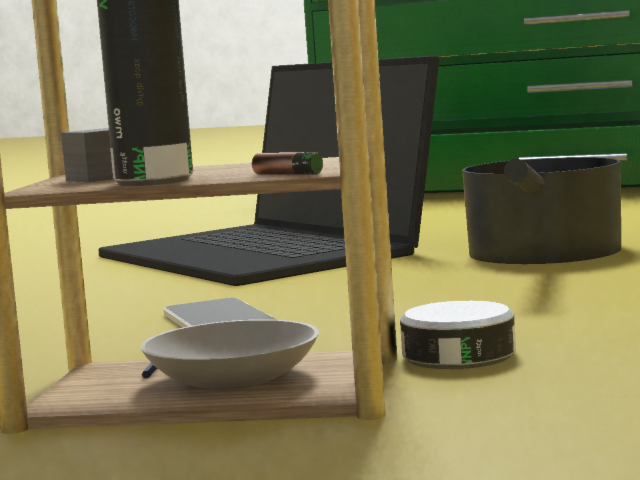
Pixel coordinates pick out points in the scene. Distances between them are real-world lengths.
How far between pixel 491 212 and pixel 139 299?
1.239 feet

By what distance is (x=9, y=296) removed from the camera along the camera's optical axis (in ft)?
2.82

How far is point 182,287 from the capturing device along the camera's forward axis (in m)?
1.39

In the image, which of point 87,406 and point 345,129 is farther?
point 87,406

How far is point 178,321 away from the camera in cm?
118.0

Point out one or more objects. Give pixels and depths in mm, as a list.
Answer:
- battery (287,163): 857 mm
- bowl (230,345): 984 mm

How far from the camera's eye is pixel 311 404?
2.808 ft

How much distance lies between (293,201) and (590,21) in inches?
22.78

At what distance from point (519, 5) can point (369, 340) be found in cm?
126.9

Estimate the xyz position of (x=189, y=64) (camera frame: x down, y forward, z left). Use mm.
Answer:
(-623, 4695, 463)

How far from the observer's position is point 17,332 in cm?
86.6

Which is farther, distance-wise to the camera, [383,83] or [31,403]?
[383,83]

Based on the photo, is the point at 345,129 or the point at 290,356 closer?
the point at 345,129

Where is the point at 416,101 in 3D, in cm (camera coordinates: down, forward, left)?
(-15.8, 150.6, -11.0)

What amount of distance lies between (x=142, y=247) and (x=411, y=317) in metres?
0.71

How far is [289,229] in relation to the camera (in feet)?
5.57

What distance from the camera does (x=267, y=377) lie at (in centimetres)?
90.1

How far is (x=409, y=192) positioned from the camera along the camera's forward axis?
4.929 ft
